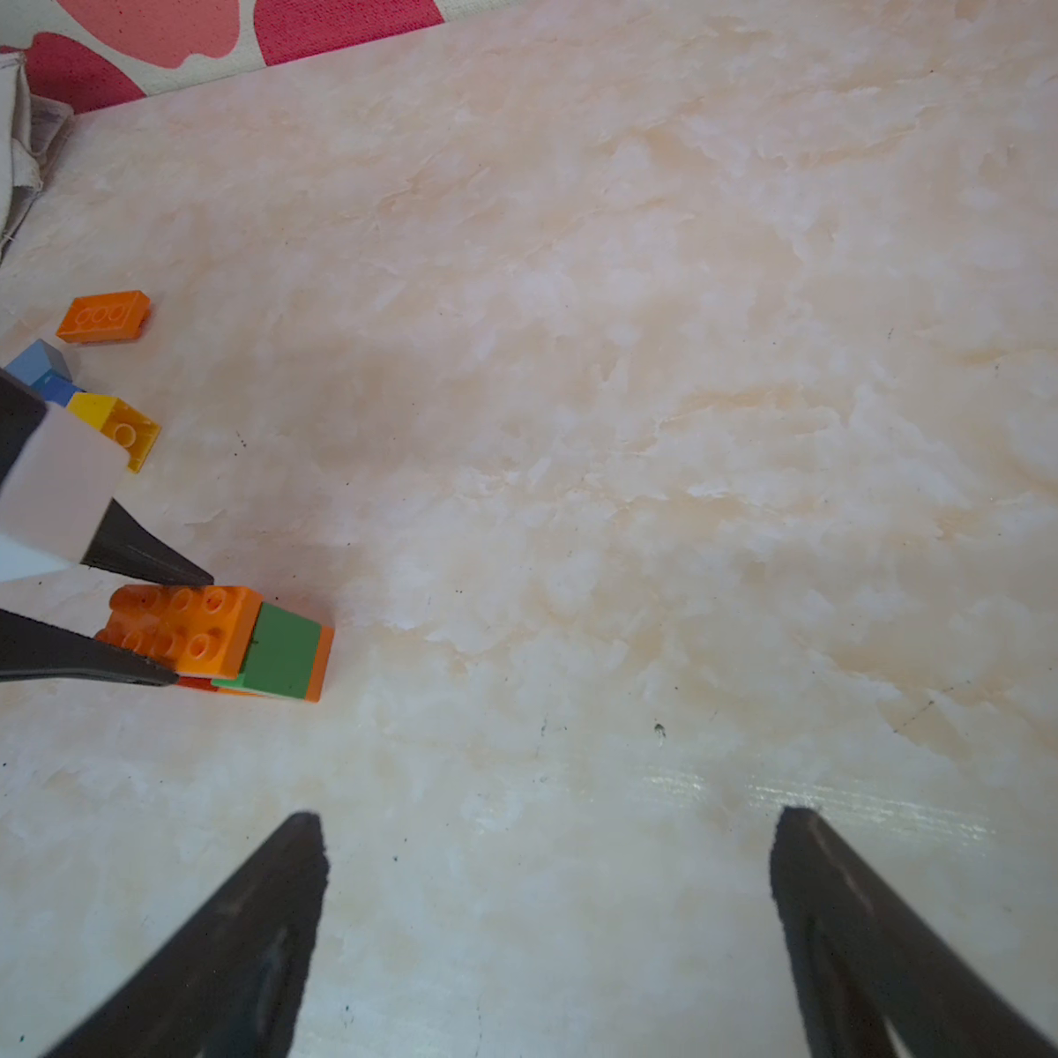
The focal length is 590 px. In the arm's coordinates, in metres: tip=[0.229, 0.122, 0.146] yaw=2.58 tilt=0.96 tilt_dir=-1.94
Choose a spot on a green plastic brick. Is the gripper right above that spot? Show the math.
Green plastic brick: pixel (280, 654)
Spot straight below the gripper: (647, 841)
Offset right in the picture ≈ -0.142 m
Offset up in the picture ≈ 0.062 m
Picture right, in the arm's axes = (cos(yaw), sin(yaw)) = (cos(2.58), sin(2.58)) = (-0.846, 0.533)
Picture up, in the arm's axes = (-sin(yaw), cos(yaw)) = (-0.533, -0.846)
Move = offset right × picture right + offset up × picture up = -0.142 × (-0.846, 0.533) + 0.062 × (-0.533, -0.846) = (0.087, -0.128) m
Goal = tip + move = (0.229, 0.122) + (0.087, -0.128) = (0.316, -0.006) m
Length of the move = √(0.087² + (-0.128)²) = 0.155 m
Lined up (within 0.02 m)? 0.155 ≥ 0.02, so no
